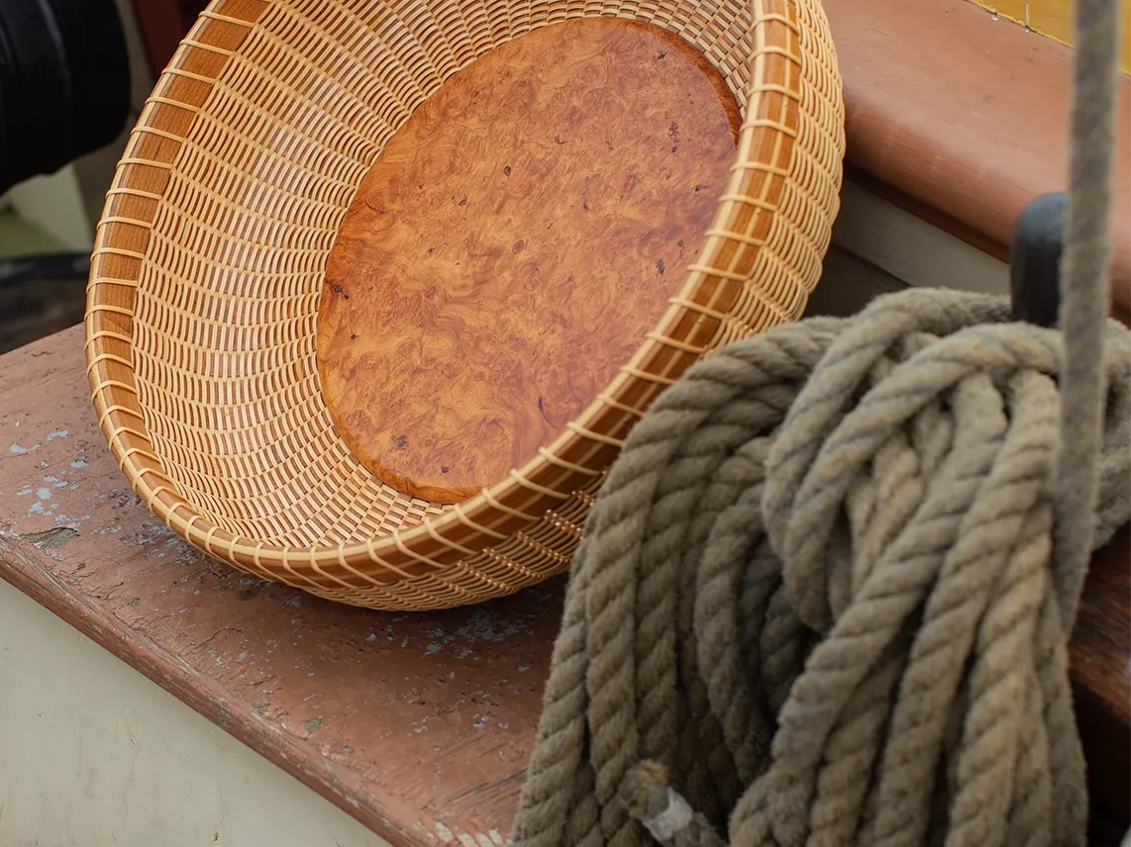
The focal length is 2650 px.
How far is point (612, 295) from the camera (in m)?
0.869
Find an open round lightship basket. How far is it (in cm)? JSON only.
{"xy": [331, 122], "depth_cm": 97.9}
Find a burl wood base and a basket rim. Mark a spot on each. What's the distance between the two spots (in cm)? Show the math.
Burl wood base: at (518, 248), depth ~ 90.6 cm
Basket rim: at (684, 308), depth ~ 76.5 cm
Gap across the image ~ 4.6 cm
Depth gap = 90.6 - 76.5 = 14.1 cm
Distance = sqrt(gap across the image**2 + depth gap**2) = sqrt(4.6**2 + 14.1**2) = 14.8 cm
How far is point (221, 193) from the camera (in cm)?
96.6
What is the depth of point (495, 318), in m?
0.899
